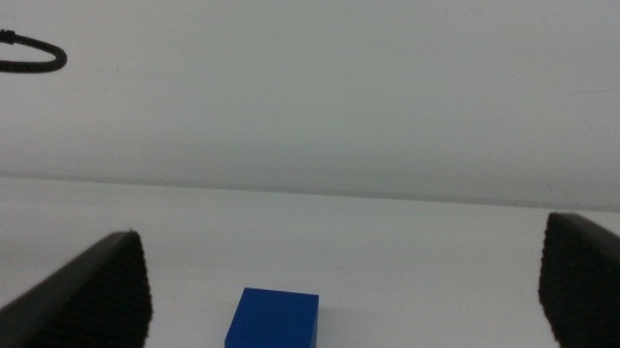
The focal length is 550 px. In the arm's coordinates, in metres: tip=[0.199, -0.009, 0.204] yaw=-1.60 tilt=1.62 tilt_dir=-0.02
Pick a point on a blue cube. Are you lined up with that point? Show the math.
Blue cube: at (276, 315)
Spot straight below the gripper: below the picture
Error right in the picture ~ -0.027 m
Error up in the picture ~ 0.215 m
Picture right, in the arm's axes = (cos(yaw), sin(yaw)) = (cos(-1.60), sin(-1.60)) = (-0.029, -1.000)
Picture up, in the arm's axes = (-sin(yaw), cos(yaw)) = (1.000, -0.029)
Move = error right * picture right + error up * picture up = -0.027 * (-0.029, -1.000) + 0.215 * (1.000, -0.029) = (0.216, 0.021) m
Target = tip + move = (0.199, -0.009) + (0.216, 0.021) = (0.415, 0.012) m
Length of the move = sqrt(0.216**2 + 0.021**2) = 0.217 m
Lined up (within 0.02 m)? 0.217 >= 0.02, so no
